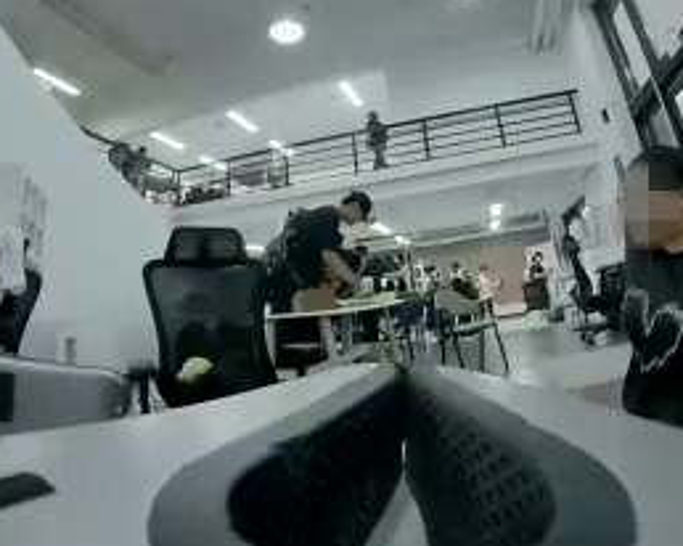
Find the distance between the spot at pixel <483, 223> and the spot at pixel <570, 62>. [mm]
3403
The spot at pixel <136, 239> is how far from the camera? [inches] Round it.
208
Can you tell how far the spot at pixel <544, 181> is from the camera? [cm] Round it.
613
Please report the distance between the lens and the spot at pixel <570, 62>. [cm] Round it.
533
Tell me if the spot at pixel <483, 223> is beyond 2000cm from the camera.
no
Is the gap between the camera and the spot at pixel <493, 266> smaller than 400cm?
no
